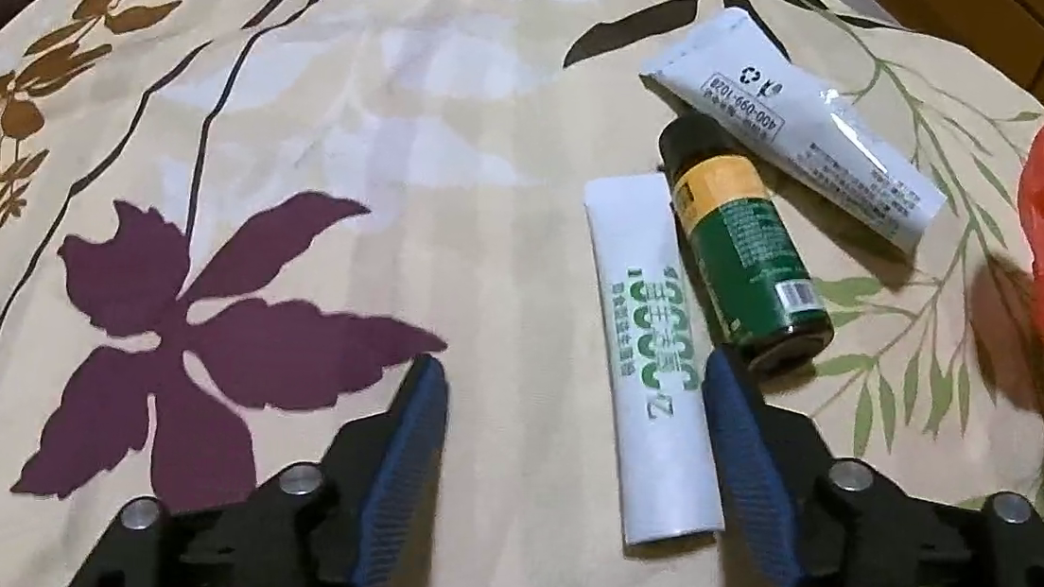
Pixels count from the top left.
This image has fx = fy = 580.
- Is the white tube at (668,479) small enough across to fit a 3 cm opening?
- yes
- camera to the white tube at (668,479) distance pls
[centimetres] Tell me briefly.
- 10.0 cm or so.
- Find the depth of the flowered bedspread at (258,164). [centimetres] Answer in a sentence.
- It's 15.8 cm away.
